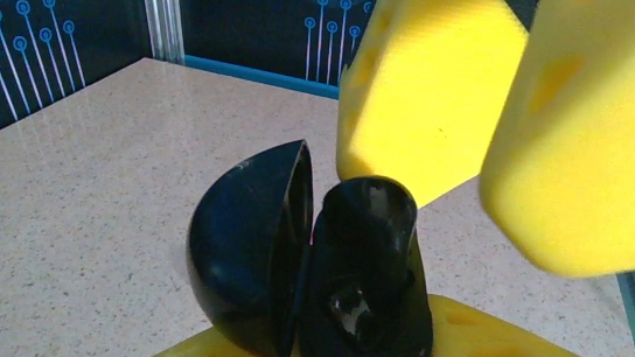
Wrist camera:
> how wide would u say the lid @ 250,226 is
2.0 centimetres
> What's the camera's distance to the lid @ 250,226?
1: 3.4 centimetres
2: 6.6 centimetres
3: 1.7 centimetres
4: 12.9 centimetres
2
